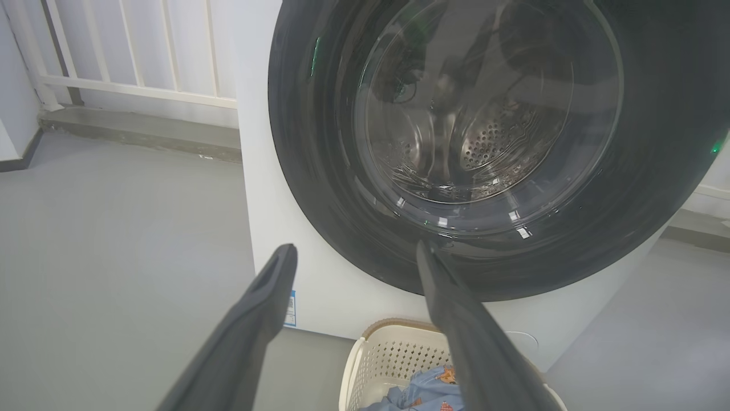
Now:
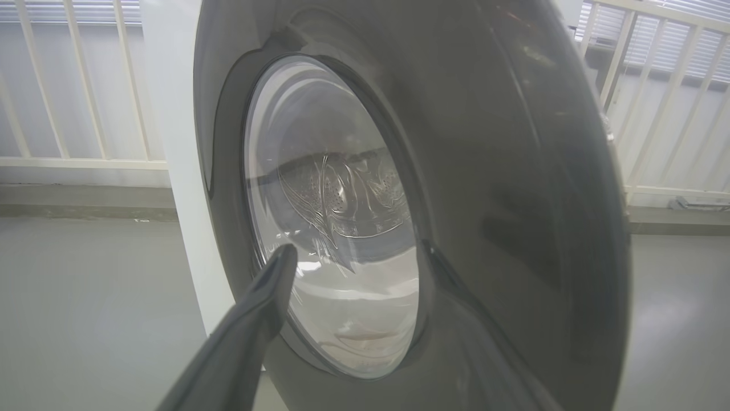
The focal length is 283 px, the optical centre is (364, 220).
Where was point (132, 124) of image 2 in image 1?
[204, 56]
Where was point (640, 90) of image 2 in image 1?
out of view
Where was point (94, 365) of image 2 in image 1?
[147, 290]
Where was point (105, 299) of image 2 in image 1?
[165, 228]
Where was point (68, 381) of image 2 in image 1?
[121, 302]
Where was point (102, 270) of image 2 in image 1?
[165, 199]
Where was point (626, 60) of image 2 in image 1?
out of view
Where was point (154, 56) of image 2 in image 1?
out of view
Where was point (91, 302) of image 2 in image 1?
[152, 228]
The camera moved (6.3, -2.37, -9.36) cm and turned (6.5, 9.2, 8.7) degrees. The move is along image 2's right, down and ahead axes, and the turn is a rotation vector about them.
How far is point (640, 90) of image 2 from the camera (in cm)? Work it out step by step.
In image 1: out of view, so can't triangulate
Estimated depth ~ 129.7 cm
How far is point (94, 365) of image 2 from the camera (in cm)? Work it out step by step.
In image 1: (147, 290)
Lens distortion: too large to triangulate
Estimated depth ~ 62.7 cm
